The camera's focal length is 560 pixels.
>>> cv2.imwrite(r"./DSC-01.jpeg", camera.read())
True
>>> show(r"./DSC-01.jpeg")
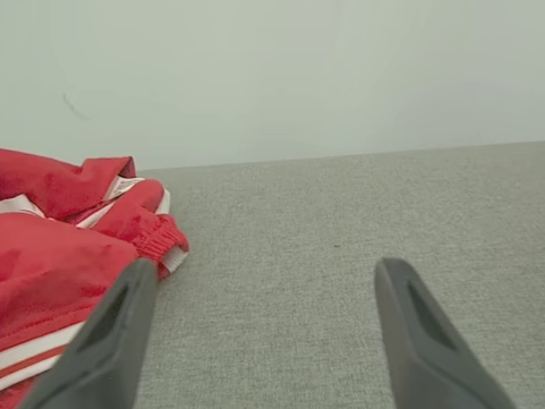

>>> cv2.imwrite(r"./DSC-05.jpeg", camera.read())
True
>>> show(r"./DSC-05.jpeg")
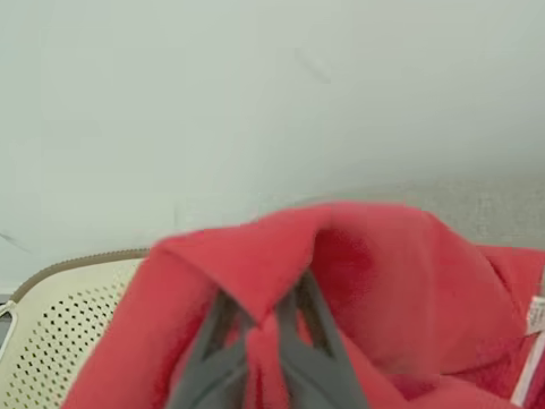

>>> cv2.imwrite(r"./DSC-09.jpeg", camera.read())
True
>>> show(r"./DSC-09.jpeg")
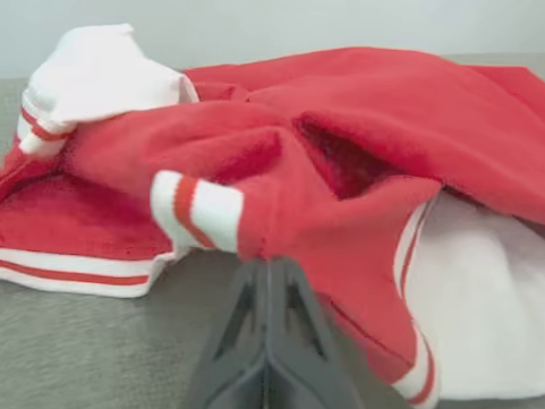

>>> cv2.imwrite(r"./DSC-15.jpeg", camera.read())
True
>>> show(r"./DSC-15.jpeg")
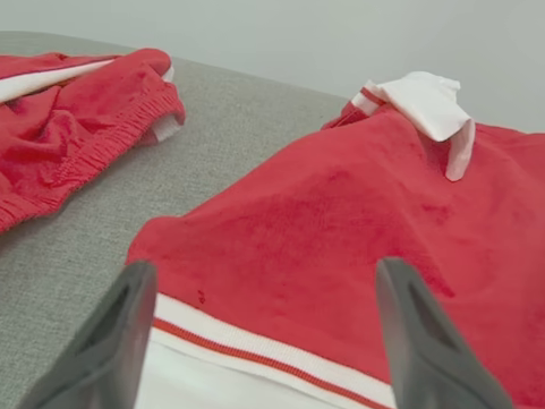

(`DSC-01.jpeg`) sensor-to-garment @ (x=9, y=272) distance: 9.1 in
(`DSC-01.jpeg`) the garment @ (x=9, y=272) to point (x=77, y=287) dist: 1.1 in
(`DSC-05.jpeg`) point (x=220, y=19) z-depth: 15.6 in
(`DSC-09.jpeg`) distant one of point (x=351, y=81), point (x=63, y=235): Point (x=351, y=81)
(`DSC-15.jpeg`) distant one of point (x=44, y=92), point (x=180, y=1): Point (x=180, y=1)
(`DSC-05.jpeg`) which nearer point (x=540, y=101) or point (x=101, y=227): Point (x=540, y=101)
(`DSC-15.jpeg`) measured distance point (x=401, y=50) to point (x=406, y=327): 21.8 in
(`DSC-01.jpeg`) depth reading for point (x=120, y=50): 22.8 in
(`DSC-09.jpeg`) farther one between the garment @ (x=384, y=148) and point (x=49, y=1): Point (x=49, y=1)
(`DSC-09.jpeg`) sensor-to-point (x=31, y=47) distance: 18.5 in
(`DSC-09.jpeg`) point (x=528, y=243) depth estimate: 8.5 in
